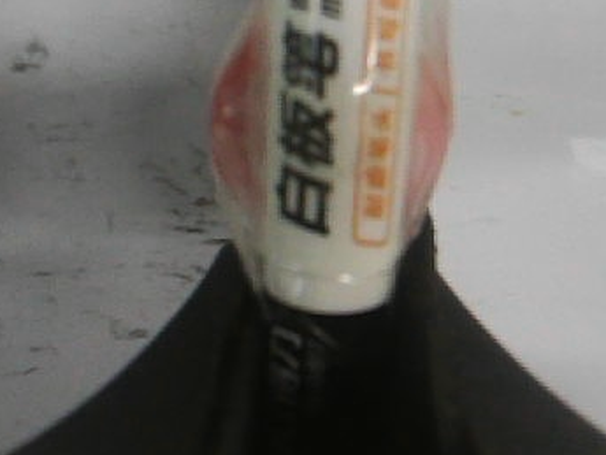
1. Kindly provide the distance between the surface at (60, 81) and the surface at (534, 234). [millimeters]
It's about 88 millimeters.
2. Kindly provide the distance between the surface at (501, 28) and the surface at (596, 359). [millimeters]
It's about 83 millimeters.
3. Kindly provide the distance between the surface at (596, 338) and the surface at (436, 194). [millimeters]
It's about 52 millimeters.
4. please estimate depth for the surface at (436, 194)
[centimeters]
Maybe 15.4 centimeters.
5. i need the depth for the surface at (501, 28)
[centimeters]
The depth is 13.0 centimeters.
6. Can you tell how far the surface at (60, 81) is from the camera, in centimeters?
13.9 centimeters or so.
